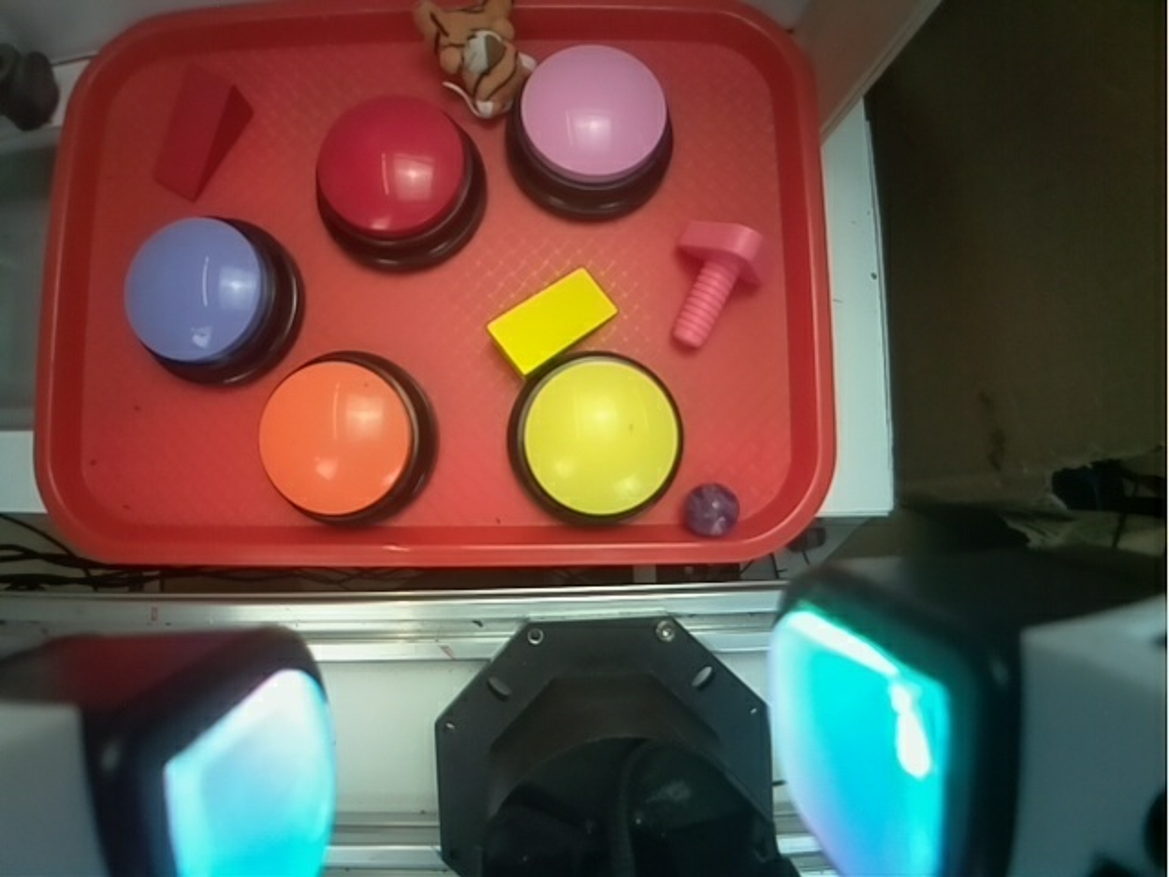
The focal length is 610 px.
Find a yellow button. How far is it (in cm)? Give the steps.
Pixel: (598, 435)
Opposite edges: (548, 374), (647, 505)
Size in pixels = √((647 - 548)² + (505 - 374)²) = 164 px
Actual size ≈ 7.7 cm
Distance = focal length × actual size / size in pixels = 610 × 7.7 / 164 = 28.6 cm
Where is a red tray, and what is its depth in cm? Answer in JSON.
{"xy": [110, 492], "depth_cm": 30.0}
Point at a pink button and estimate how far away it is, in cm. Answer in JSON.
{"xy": [590, 121], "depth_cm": 28.9}
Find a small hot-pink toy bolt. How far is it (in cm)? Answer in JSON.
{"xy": [709, 278], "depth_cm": 29.5}
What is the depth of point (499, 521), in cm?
30.6
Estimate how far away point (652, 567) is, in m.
0.31
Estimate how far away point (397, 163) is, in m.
0.28
